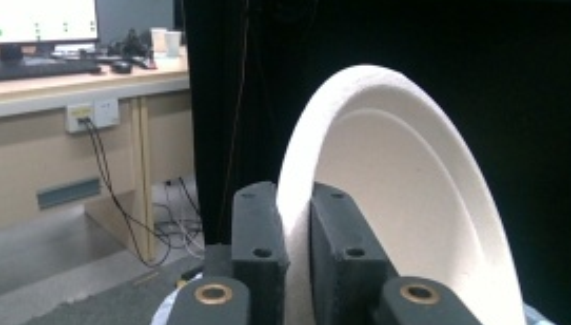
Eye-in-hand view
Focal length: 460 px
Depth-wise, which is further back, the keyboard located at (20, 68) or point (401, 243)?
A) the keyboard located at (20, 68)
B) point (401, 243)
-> A) the keyboard located at (20, 68)
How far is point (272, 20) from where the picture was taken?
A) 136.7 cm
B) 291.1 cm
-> A) 136.7 cm
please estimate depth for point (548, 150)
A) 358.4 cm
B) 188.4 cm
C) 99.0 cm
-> C) 99.0 cm
